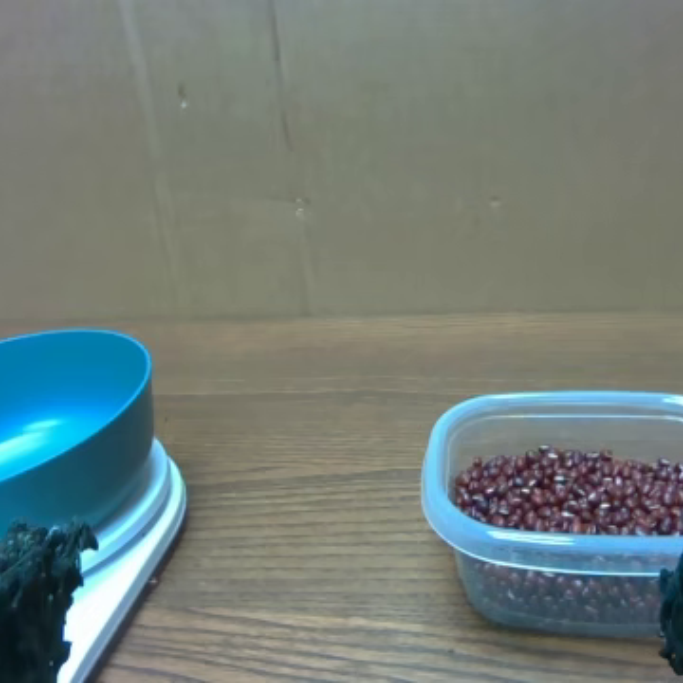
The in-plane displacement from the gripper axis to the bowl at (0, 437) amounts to 24.2 cm to the left and 14.6 cm down.
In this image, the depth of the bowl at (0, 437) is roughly 38.6 cm.
